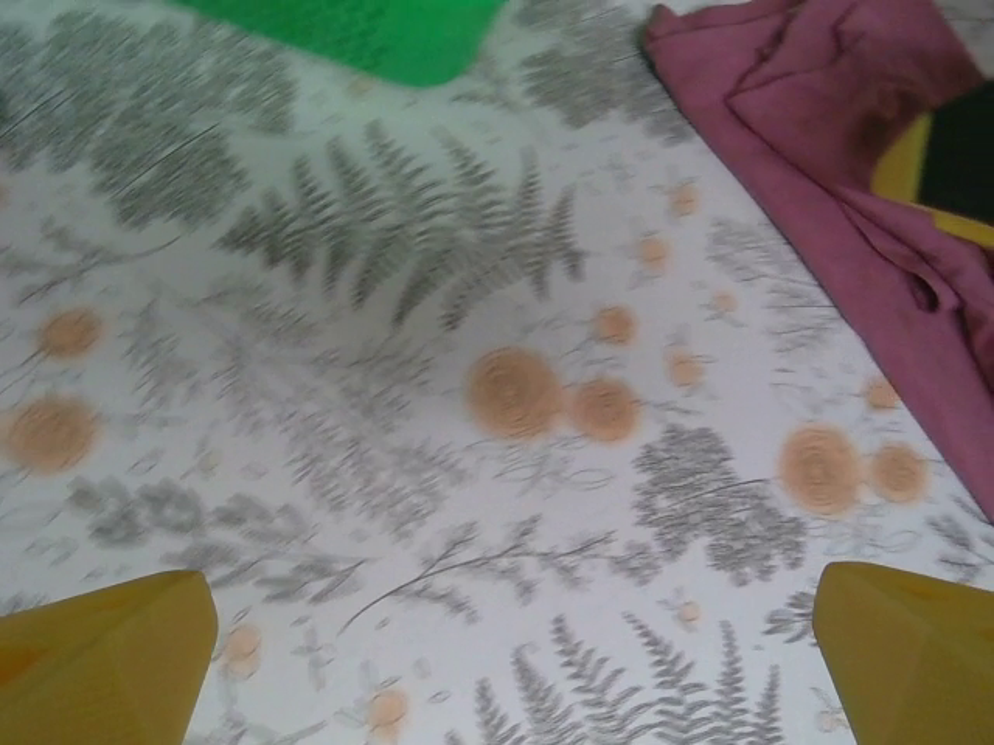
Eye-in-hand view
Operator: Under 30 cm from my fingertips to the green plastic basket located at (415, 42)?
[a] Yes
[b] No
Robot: [a] Yes
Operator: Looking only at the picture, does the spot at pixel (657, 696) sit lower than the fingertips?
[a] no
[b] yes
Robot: [b] yes
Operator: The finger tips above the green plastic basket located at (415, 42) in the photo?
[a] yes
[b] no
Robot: [b] no
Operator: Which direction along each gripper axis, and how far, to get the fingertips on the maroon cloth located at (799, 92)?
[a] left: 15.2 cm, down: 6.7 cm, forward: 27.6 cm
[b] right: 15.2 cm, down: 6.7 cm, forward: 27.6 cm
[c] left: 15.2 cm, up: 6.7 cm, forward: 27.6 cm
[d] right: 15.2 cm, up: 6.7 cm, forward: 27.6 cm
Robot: [d] right: 15.2 cm, up: 6.7 cm, forward: 27.6 cm
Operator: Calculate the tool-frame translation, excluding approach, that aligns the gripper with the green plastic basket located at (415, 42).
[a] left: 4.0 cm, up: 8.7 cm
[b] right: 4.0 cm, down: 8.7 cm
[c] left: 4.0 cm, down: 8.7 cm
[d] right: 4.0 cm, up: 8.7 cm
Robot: [a] left: 4.0 cm, up: 8.7 cm
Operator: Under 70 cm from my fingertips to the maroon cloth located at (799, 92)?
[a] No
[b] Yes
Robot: [b] Yes
